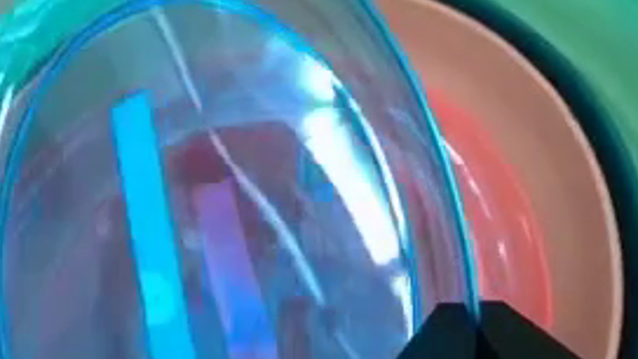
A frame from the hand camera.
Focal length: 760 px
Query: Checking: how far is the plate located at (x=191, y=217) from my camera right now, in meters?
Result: 0.152 meters or so.
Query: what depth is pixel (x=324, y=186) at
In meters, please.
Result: The depth is 0.145 meters.
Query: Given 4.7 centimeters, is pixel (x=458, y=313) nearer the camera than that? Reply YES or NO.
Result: NO
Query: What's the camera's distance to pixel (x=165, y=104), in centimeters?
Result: 16.1 centimeters.
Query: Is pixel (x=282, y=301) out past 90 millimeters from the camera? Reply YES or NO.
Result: YES
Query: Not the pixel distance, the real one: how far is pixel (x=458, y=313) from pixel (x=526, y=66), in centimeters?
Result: It's about 12.3 centimeters.
